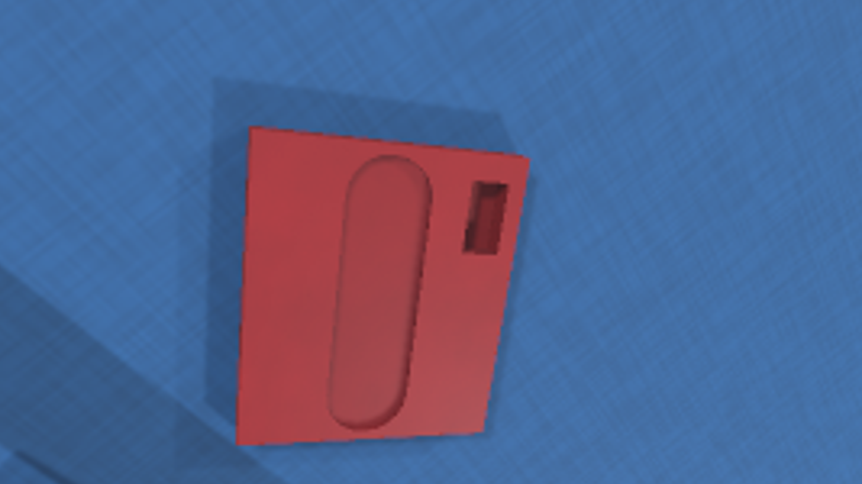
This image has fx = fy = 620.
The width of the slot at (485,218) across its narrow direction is 2.1cm.
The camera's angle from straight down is 24 deg.
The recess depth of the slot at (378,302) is 0.4cm.
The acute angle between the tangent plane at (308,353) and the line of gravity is 90 deg.
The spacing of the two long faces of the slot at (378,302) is 4.5cm.
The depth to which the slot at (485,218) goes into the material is 1.4cm.
